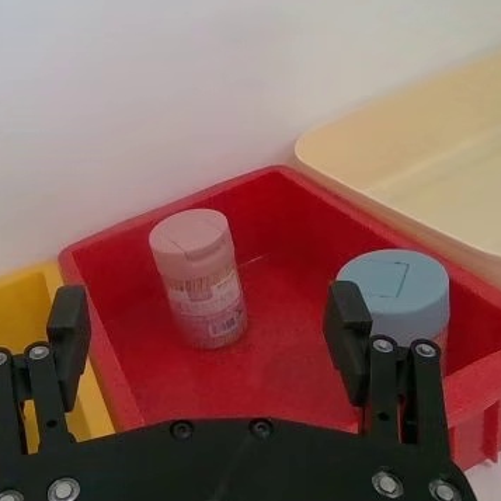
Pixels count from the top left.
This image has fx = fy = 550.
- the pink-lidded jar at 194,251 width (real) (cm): 5
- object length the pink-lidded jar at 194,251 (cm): 9
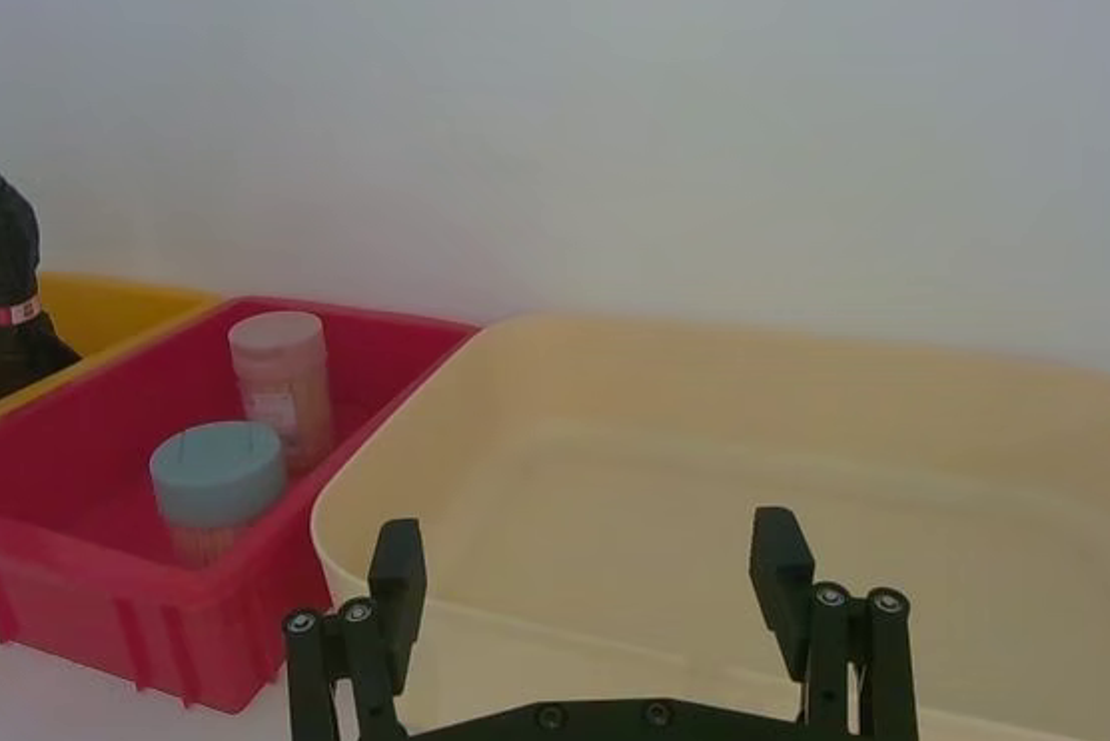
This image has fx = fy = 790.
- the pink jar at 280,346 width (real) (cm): 4
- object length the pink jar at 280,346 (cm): 9
